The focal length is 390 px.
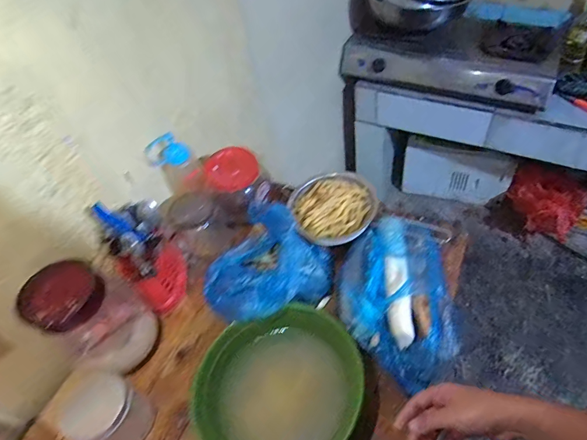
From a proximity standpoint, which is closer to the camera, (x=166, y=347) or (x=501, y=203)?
(x=166, y=347)

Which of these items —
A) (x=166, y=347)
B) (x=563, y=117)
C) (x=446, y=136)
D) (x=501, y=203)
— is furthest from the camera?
(x=501, y=203)

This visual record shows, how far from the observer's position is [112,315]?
2.189 feet

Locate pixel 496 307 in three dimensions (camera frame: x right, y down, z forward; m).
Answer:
(0.786, 0.338, 1.439)

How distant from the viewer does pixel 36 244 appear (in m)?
0.635

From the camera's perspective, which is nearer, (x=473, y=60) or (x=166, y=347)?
(x=166, y=347)

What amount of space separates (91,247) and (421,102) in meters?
1.162

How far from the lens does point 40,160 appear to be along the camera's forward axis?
607 millimetres

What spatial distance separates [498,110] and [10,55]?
1.295m

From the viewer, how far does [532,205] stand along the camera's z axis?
1609mm

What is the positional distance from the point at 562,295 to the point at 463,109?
87.2cm

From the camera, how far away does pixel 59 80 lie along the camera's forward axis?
60.2 cm

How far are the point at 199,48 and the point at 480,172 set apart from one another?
1306 mm

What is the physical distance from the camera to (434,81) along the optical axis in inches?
52.37

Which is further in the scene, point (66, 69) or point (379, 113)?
point (379, 113)

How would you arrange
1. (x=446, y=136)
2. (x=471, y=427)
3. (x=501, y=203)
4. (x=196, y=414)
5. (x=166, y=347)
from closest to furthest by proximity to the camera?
1. (x=471, y=427)
2. (x=196, y=414)
3. (x=166, y=347)
4. (x=446, y=136)
5. (x=501, y=203)

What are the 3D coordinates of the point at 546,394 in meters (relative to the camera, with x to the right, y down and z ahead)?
(0.899, 0.621, 1.304)

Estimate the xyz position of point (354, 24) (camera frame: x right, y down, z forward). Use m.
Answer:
(0.227, -0.716, 1.406)

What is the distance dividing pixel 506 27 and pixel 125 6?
133.7 centimetres

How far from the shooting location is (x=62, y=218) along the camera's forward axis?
0.664m

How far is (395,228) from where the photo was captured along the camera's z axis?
706 mm

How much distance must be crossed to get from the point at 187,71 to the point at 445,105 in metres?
0.937

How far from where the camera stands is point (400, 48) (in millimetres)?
1344
